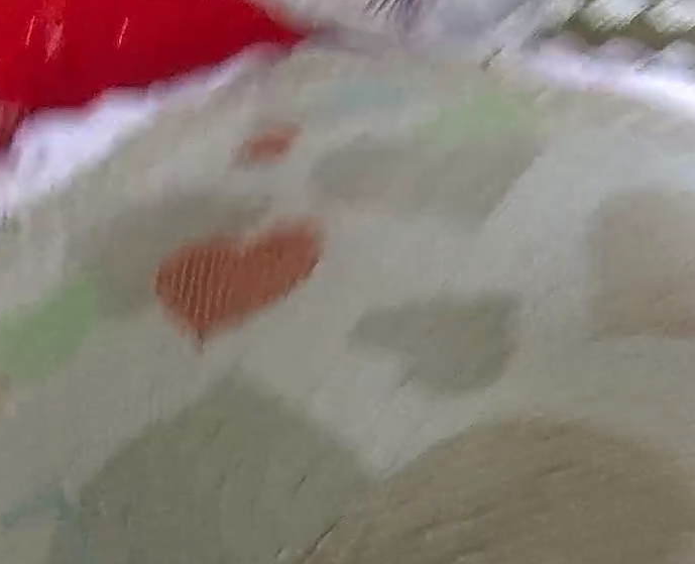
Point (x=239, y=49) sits 0.664 m from the camera.
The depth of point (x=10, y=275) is 0.379 m.
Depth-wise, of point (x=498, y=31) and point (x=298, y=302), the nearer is point (x=298, y=302).
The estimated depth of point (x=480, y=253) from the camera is 0.274 m.
